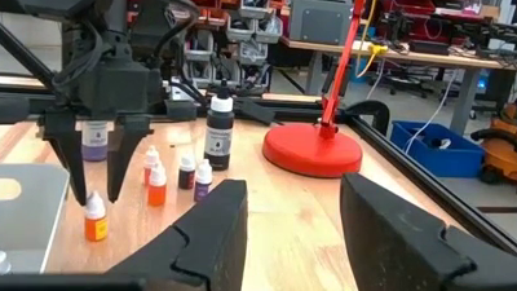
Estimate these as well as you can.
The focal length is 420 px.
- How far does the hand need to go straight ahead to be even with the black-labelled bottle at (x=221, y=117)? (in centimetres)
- about 39.7 cm
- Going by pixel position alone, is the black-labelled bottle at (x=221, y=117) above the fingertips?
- yep
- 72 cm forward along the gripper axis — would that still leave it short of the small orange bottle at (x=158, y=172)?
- nope
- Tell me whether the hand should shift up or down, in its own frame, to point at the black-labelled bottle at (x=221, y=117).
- down
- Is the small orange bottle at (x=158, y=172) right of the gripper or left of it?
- left
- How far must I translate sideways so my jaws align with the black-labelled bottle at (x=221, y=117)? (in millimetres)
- left 52 mm
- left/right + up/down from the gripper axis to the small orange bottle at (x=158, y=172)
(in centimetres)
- left 11.3 cm, down 15.4 cm
